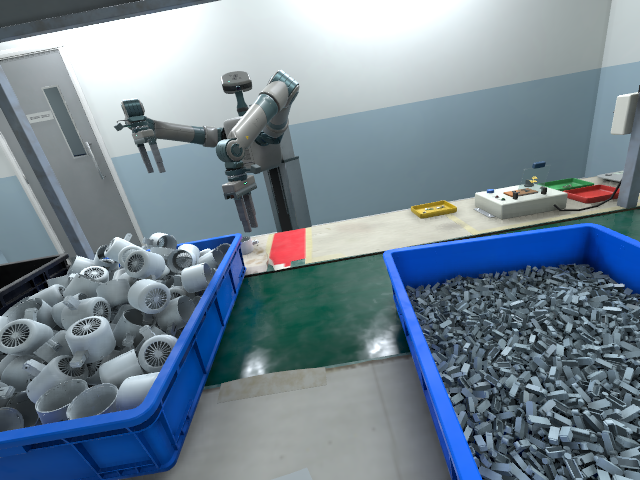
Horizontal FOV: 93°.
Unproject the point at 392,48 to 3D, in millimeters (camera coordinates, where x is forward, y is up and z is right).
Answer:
(2624, 1642, 622)

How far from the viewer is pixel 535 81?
277.5 centimetres

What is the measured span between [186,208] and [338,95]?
71.50 inches

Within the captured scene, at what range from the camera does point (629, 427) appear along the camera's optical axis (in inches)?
12.56

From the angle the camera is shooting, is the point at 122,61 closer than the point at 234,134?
No

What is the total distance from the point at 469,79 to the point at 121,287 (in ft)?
10.347

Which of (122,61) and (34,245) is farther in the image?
(34,245)

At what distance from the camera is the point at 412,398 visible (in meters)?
0.431

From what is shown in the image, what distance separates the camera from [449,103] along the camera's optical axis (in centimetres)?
280.9

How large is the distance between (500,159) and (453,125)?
0.613m

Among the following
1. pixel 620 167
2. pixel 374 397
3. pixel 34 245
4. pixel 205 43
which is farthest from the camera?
pixel 34 245

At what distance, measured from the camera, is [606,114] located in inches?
109.76

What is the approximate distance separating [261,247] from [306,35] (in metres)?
2.293

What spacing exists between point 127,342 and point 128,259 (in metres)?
0.169

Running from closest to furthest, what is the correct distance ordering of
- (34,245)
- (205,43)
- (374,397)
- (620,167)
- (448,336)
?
(374,397)
(448,336)
(205,43)
(620,167)
(34,245)

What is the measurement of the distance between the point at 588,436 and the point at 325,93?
2.852m

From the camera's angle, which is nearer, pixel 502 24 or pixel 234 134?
pixel 234 134

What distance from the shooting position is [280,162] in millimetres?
1742

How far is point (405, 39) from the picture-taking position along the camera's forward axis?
2.604 metres

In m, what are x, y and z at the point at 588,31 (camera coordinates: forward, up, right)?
(2.648, 1.804, 2.323)

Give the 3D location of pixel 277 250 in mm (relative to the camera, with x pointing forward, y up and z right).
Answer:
(1015, -35, -141)

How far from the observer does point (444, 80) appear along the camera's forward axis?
273.6cm

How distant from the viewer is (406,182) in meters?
3.062
